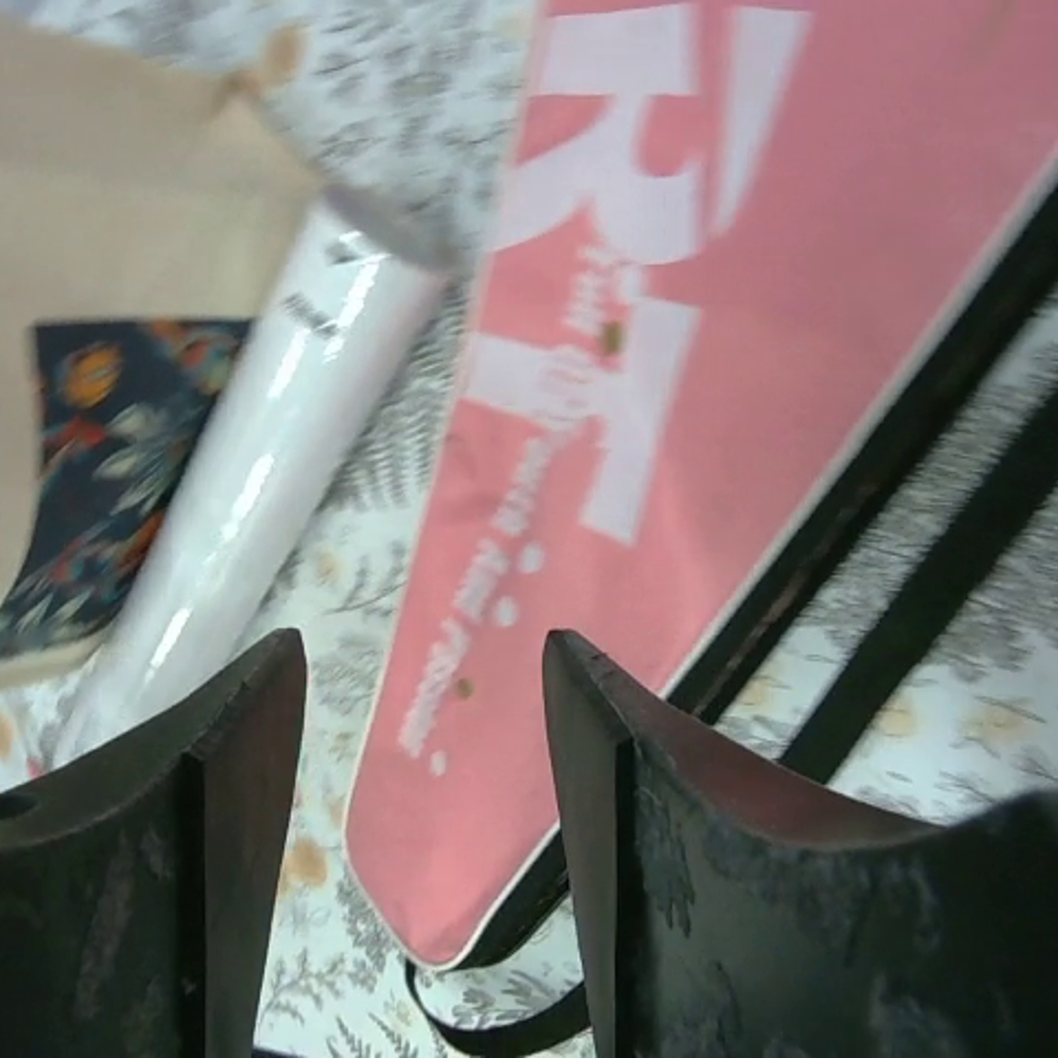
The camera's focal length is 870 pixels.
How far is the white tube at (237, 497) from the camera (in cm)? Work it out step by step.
Physical span ≈ 6.1 cm
Endpoints: (187, 471), (302, 531)
Span in the image = √((302 − 187)² + (531 − 471)²) = 130 px
Depth = focal length × physical span ÷ span in the image = 870 × 6.1 ÷ 130 = 40.8 cm
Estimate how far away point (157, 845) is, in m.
0.073
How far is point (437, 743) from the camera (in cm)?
36.7
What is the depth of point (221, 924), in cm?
9.3
